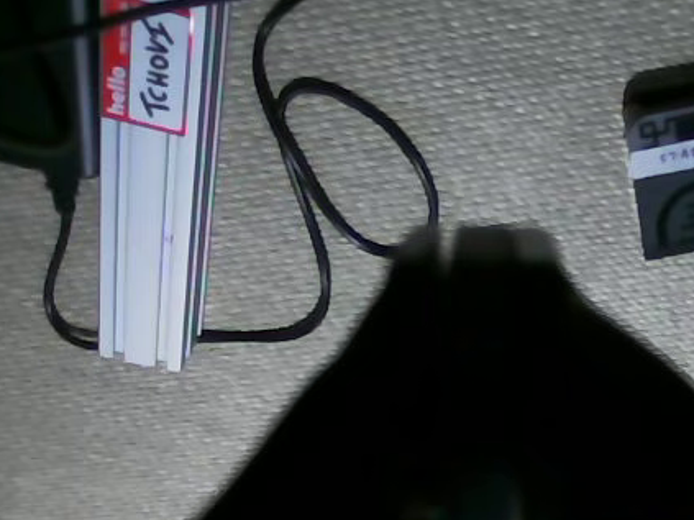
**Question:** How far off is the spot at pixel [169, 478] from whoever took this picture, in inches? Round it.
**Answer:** 33

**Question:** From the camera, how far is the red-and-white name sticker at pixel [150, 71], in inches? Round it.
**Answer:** 23

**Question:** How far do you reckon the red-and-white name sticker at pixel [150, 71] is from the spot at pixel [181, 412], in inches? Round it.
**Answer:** 13

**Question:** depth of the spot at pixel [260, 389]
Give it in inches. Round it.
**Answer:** 30

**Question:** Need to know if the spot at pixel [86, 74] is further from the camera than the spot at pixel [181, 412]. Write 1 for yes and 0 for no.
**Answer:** 0

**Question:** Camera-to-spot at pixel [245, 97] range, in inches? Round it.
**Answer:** 25

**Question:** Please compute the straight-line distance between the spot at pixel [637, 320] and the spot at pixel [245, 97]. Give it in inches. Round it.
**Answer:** 13

